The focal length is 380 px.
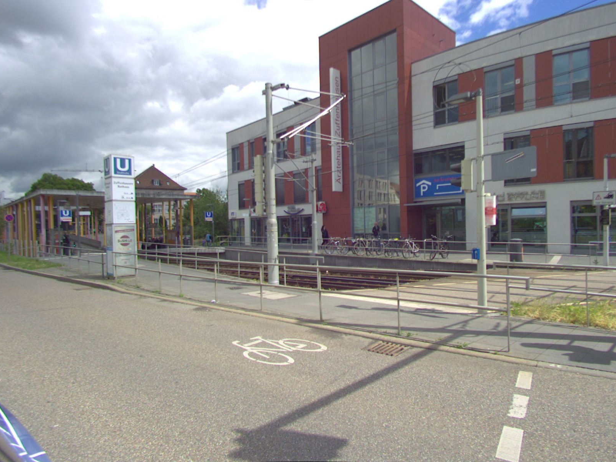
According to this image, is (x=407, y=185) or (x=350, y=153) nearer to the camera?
(x=407, y=185)

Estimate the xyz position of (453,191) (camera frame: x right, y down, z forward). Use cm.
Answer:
(905, -239, 2371)

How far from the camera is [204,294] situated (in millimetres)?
10484

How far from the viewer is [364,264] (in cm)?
2028

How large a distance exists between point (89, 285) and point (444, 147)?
67.7ft

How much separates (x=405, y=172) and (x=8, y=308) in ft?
71.2

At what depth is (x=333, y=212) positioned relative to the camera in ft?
97.4

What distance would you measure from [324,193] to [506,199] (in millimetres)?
13188

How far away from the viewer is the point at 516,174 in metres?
6.52

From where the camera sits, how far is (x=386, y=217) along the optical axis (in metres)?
26.5

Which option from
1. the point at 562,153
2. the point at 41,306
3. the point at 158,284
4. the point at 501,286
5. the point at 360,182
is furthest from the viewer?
the point at 360,182

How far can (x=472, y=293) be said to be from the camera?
9.78m

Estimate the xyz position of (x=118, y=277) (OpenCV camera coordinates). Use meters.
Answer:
(-6.23, 1.48, 12.74)

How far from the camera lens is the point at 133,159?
42.7ft

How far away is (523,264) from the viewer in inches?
254

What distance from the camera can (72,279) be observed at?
1380 centimetres

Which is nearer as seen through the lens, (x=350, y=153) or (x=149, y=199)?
(x=350, y=153)

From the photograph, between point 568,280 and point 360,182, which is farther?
point 360,182

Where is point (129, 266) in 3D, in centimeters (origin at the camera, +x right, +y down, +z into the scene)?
(-597, 117, 1296)

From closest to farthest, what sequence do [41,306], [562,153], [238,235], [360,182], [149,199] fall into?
[41,306]
[562,153]
[360,182]
[149,199]
[238,235]

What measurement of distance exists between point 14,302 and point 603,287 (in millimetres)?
14993

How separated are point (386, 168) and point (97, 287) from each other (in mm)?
19749

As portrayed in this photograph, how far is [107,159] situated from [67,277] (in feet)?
16.0
